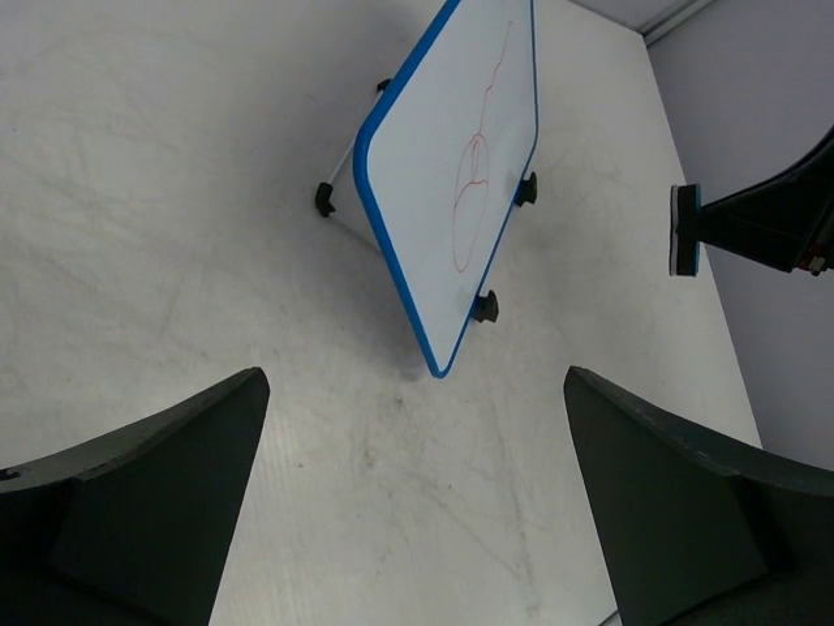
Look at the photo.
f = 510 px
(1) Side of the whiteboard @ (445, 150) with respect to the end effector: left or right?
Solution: right
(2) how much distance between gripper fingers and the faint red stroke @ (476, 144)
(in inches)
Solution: 10.3 in
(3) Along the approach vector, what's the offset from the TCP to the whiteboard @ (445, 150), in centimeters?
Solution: 19.9 cm
